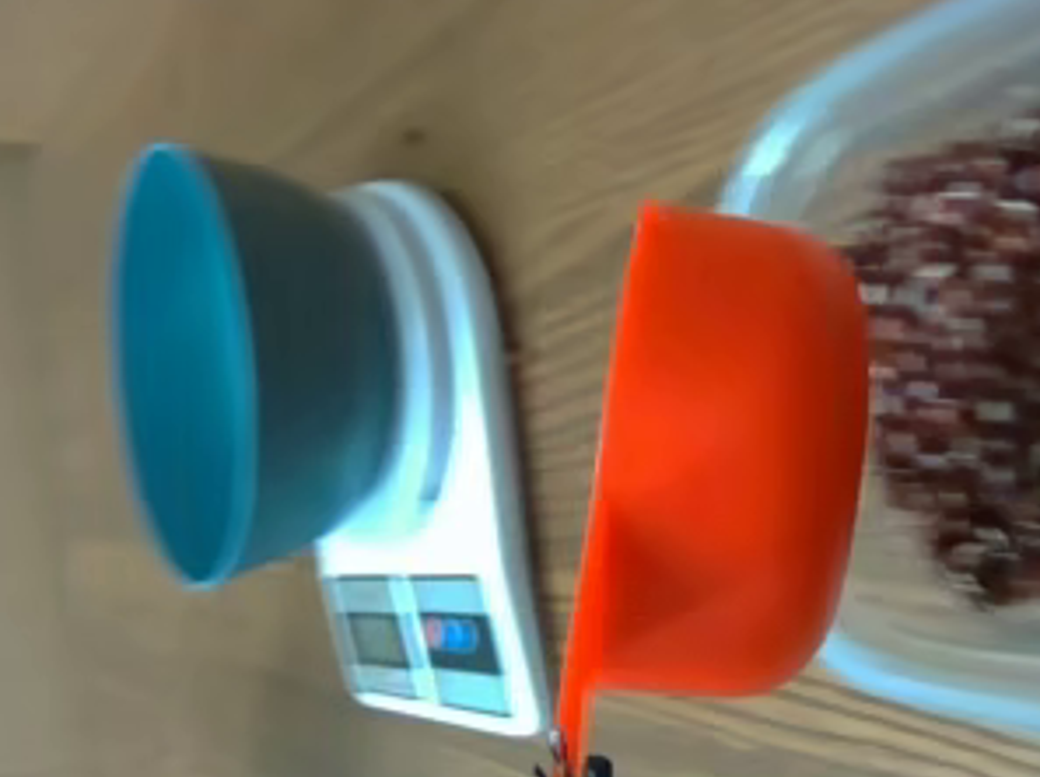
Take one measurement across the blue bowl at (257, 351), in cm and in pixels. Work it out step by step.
Real size ≈ 13.5 cm
Edges: (240, 166), (272, 556)
Size in pixels = sqrt((272 - 240)^2 + (556 - 166)^2) = 391 px
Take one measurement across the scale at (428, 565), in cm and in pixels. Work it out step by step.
Real size ≈ 21.6 cm
Edges: (377, 182), (444, 720)
Size in pixels = sqrt((444 - 377)^2 + (720 - 182)^2) = 542 px
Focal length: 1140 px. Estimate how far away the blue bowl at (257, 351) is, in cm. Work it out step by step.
Distance = focal length * real size / size in pixels = 1140 * 13.5 / 391 = 39.4 cm
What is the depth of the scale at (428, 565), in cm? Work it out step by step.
Distance = focal length * real size / size in pixels = 1140 * 21.6 / 542 = 45.4 cm
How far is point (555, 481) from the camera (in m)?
0.41
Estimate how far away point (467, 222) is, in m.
0.44
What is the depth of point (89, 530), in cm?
101.3
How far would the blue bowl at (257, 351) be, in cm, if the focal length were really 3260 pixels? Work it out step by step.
Distance = focal length * real size / size in pixels = 3260 * 13.5 / 391 = 112.6 cm
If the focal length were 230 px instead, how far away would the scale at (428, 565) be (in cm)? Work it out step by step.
Distance = focal length * real size / size in pixels = 230 * 21.6 / 542 = 9.2 cm
